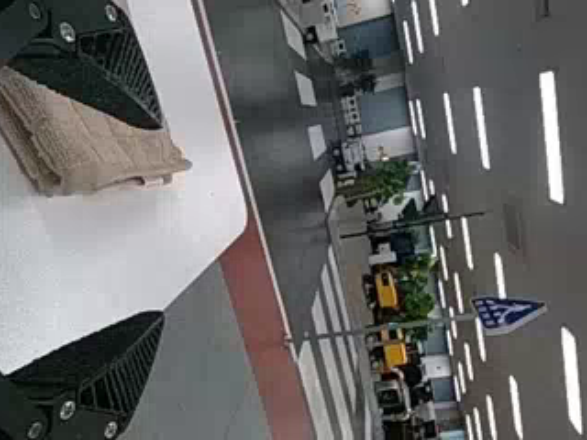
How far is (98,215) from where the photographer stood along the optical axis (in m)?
0.310

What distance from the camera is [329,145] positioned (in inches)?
361.30

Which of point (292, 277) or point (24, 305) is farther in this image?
point (292, 277)

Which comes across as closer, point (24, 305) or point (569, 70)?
point (24, 305)

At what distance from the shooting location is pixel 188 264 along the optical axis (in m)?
0.417

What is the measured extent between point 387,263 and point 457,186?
16.471 feet

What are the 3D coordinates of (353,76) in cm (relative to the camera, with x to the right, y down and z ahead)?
(222.1, -534.0, 1461.5)

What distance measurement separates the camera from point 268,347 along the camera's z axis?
3.036 metres

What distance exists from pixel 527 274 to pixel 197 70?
578.5 centimetres

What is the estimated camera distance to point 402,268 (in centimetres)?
1346.7

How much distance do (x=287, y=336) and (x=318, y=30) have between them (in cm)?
712.6

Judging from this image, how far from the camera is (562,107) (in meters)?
3.380

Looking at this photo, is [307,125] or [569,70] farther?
[307,125]

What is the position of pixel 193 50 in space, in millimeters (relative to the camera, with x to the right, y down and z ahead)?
(-130, -222, 526)

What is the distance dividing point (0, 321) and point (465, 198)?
8956 millimetres

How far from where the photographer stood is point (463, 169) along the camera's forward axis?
7898 mm

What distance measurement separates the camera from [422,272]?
1321.6 cm

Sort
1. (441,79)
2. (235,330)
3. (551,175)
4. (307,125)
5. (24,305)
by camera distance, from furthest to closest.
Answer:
(441,79)
(307,125)
(551,175)
(235,330)
(24,305)

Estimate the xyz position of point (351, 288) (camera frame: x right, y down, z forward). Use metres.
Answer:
(1.122, 1.327, 7.643)

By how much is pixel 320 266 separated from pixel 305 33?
18.249 feet

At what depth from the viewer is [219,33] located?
3.274 metres

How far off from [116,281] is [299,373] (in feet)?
11.774

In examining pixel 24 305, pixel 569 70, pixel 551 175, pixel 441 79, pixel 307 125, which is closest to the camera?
pixel 24 305
